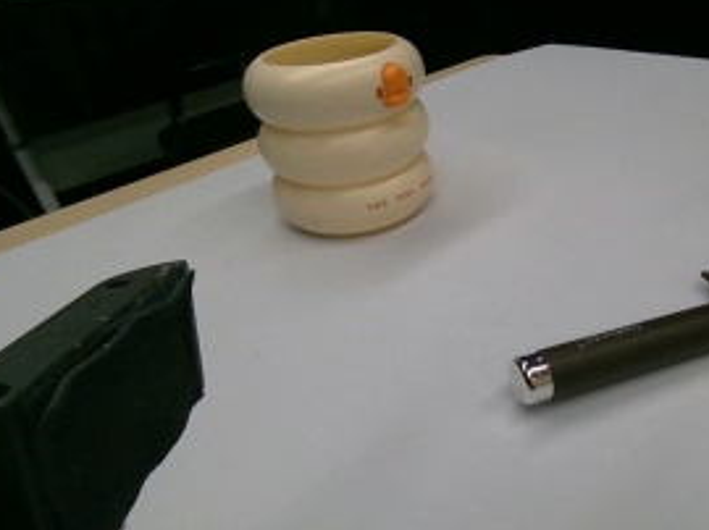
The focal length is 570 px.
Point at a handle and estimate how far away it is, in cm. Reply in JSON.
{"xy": [618, 352], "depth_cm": 21.3}
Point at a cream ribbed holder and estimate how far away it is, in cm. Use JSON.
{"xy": [332, 85], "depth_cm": 28.8}
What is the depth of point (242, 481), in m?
0.202
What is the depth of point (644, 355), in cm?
21.6
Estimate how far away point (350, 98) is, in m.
0.290
